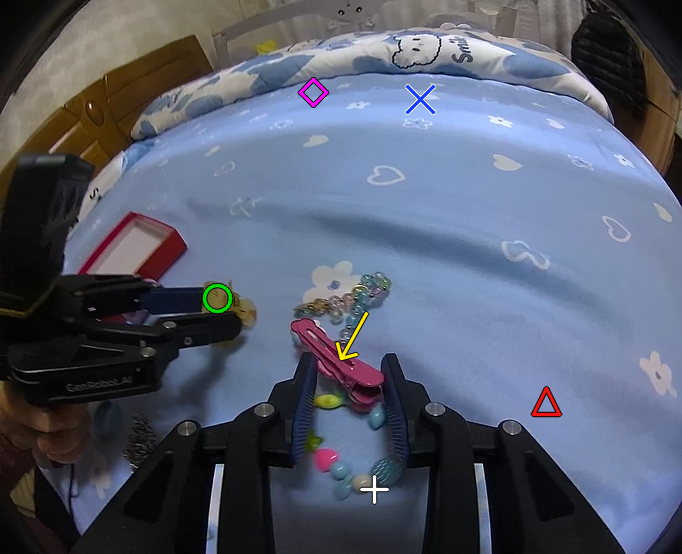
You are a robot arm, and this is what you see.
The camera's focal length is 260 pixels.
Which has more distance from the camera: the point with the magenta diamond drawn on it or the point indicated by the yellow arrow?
The point with the magenta diamond drawn on it
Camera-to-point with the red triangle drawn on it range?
9.8 cm
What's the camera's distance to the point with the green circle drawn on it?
15.5 cm
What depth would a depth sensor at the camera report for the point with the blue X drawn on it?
37.5 cm
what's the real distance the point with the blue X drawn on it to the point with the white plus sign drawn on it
54.3 cm
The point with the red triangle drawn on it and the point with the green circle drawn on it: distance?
20.2 cm
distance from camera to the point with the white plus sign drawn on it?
9.5 cm
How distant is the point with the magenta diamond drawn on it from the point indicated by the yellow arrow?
69.2 cm
